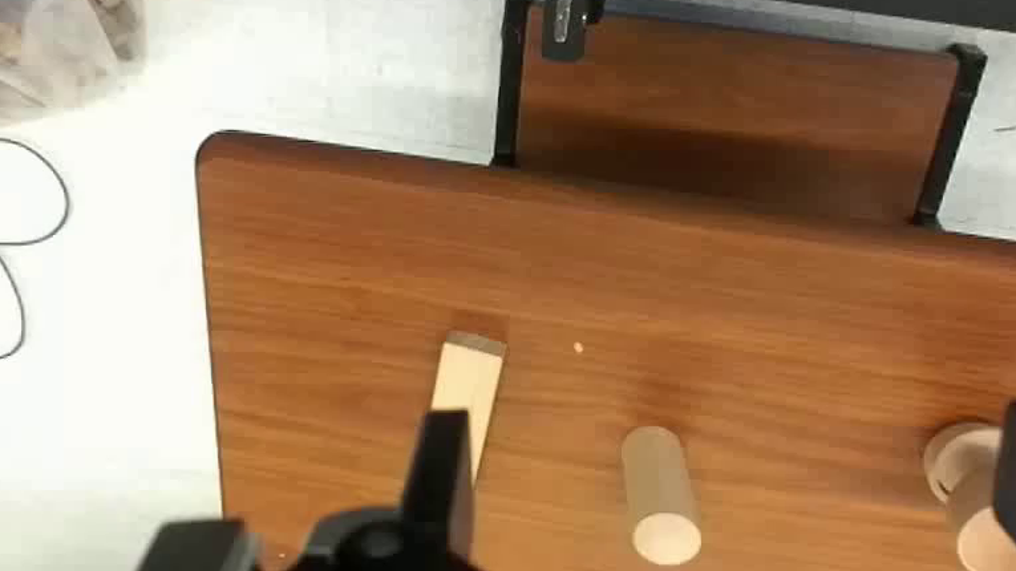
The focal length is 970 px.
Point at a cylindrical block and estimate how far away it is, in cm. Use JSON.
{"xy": [654, 454], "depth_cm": 47.8}
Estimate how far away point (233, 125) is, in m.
1.259
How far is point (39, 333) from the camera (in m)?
1.452
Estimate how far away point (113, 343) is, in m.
1.446
